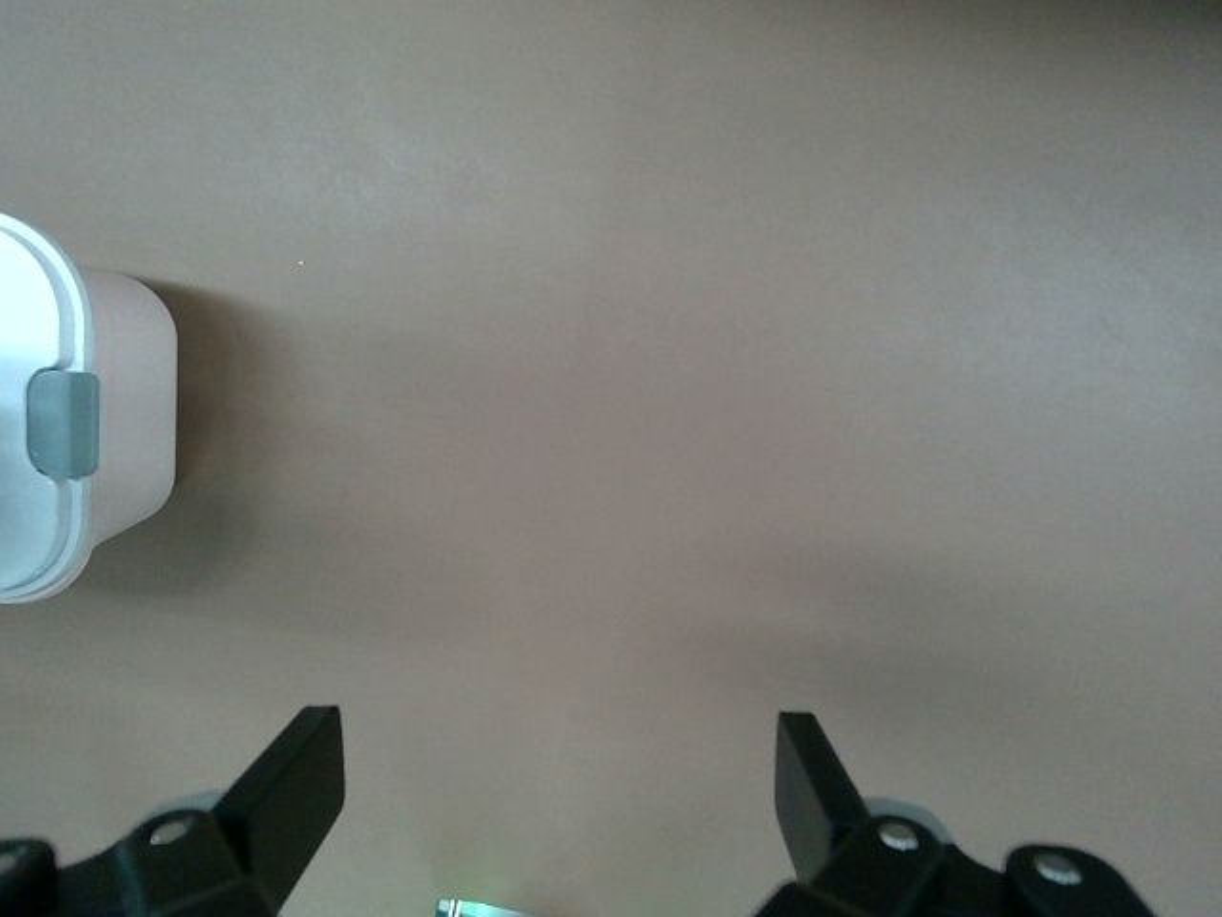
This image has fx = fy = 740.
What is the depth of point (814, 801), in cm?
12.1
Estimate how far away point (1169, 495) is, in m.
0.585
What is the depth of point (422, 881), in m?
0.665
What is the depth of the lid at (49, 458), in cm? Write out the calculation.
Physical size ≈ 21.9 cm
Endpoints: (49, 241), (49, 593)
Size in the image = 593 - 241 = 352 px
Depth = focal length · physical size / size in the image = 740 · 21.9 / 352 = 46.0 cm
